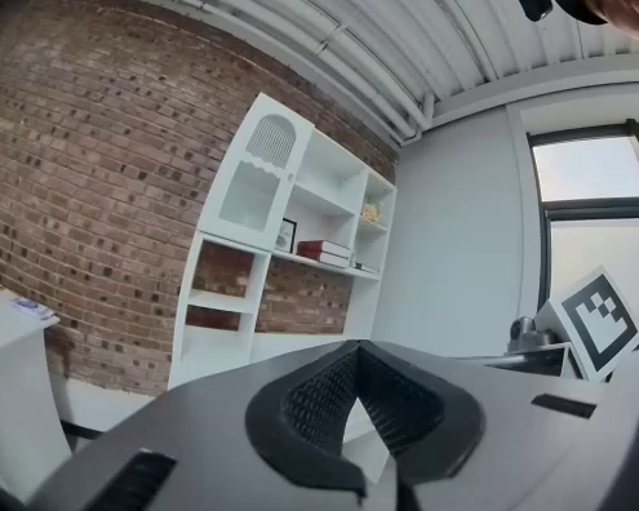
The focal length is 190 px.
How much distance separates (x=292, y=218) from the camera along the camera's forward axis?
111.4 centimetres

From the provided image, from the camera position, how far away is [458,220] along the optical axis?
3.564 ft

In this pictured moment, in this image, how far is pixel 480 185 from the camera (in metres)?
0.986

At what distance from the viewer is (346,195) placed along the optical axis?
1.166 metres

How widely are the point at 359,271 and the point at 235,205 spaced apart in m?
0.710

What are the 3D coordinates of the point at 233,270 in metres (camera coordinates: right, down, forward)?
(-0.460, 0.080, 1.024)

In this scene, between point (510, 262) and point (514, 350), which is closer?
point (514, 350)

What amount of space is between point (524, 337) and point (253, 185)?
0.859 metres

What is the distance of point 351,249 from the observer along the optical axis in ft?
3.375

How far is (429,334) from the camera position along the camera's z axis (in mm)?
1095

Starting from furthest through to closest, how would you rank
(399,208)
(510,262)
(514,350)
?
1. (399,208)
2. (510,262)
3. (514,350)

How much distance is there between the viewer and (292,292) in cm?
121.1

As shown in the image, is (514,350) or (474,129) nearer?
(514,350)

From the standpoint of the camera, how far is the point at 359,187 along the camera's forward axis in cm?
109.0

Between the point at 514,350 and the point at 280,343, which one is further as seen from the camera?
the point at 280,343

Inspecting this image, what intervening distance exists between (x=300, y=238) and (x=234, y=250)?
14.51 inches

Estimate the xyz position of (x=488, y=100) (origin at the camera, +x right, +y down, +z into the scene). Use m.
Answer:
(1.241, -1.202, 0.879)

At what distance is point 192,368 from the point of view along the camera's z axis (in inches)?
25.33

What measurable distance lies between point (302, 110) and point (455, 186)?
4.008ft

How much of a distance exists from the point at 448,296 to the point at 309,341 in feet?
3.042

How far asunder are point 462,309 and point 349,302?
0.794 meters

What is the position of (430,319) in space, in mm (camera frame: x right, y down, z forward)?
(710, 431, 1114)

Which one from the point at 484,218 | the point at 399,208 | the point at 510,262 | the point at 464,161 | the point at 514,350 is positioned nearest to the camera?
the point at 514,350
